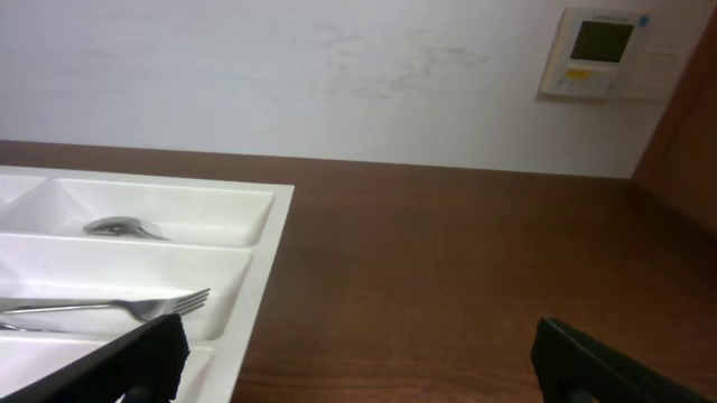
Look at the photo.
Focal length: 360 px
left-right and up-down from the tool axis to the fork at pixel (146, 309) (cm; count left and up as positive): (18, -14)
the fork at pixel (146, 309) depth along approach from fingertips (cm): 17
